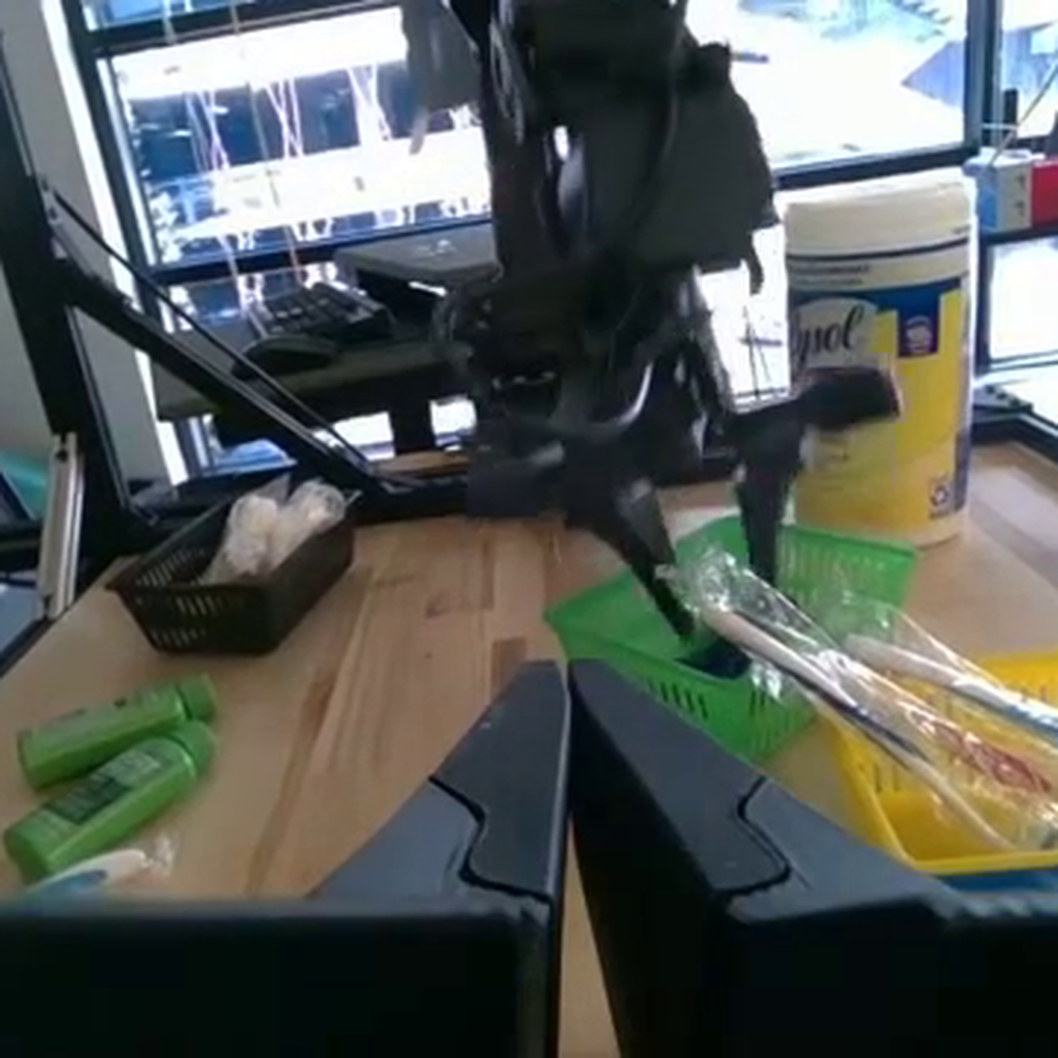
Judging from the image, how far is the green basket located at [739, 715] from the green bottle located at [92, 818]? 0.280 m
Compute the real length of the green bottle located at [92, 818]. 0.100 m
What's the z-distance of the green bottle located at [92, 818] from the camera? 0.416 m
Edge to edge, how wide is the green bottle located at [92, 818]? 0.034 m
